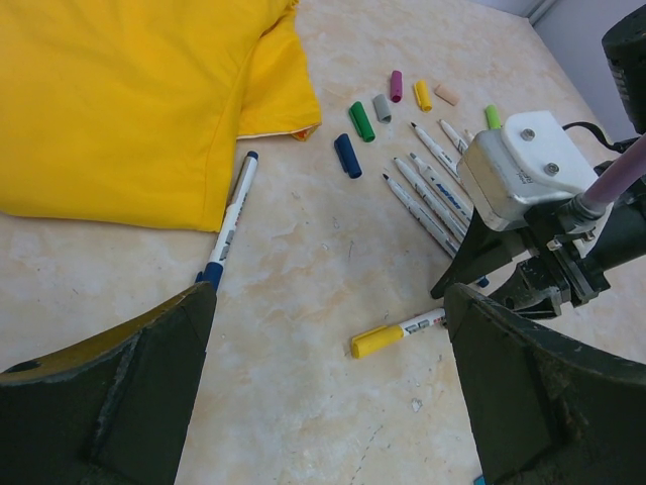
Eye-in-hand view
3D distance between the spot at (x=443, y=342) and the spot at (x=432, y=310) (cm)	2.6
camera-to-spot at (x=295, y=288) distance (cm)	27.4
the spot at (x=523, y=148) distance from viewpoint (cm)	16.8
